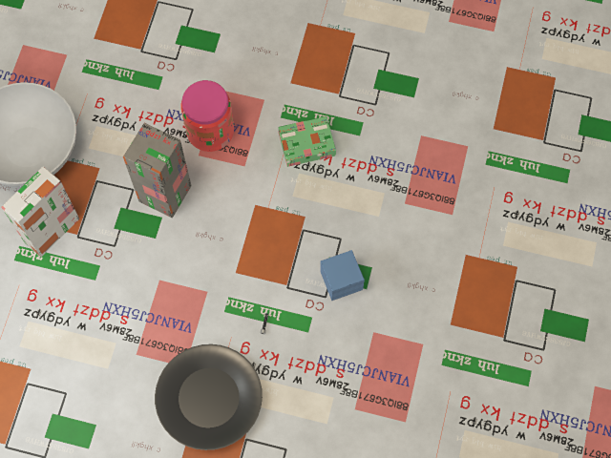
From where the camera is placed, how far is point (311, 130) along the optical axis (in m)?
2.117

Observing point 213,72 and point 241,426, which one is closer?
point 241,426

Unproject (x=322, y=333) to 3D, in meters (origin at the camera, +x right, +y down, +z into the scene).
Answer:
(0.028, 0.177, 2.014)

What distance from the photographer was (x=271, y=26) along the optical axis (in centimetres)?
222.3

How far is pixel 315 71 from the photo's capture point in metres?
2.189

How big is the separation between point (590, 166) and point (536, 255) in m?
0.200

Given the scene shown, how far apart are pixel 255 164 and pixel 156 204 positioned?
19.5cm

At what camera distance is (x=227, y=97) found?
6.676 feet

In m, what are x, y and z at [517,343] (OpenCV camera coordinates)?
(0.359, 0.193, 2.007)

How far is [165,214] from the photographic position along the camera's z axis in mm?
2085

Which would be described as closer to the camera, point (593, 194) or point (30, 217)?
point (30, 217)

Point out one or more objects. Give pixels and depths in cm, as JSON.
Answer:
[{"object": "plate", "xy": [208, 397], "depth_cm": 197.1}, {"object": "box", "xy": [158, 170], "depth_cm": 190.6}]

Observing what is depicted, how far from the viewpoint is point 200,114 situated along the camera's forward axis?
2.022 metres

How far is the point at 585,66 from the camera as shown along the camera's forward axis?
2.192 meters

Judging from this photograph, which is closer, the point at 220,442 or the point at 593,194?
the point at 220,442

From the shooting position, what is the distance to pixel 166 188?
1.975m

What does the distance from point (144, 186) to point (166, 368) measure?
30.8 cm

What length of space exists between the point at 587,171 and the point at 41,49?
102.3cm
